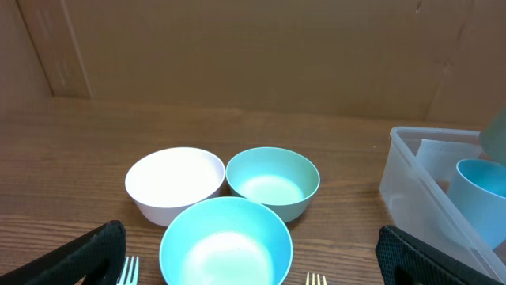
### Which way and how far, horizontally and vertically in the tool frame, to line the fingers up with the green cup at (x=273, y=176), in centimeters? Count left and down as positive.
[-2.9, +14.3]

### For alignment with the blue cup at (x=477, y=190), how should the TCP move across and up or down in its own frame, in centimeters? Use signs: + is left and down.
[-22.5, +8.3]

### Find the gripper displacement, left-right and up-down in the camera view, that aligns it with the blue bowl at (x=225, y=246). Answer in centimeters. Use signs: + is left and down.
[+3.0, +15.1]

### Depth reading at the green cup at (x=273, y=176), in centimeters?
38.6

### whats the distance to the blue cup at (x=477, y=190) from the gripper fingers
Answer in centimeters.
27.7

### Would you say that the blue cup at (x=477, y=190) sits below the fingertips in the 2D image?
no

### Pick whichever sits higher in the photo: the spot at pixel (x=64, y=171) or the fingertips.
the spot at pixel (x=64, y=171)

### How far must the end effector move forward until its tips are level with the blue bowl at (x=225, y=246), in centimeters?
13.0

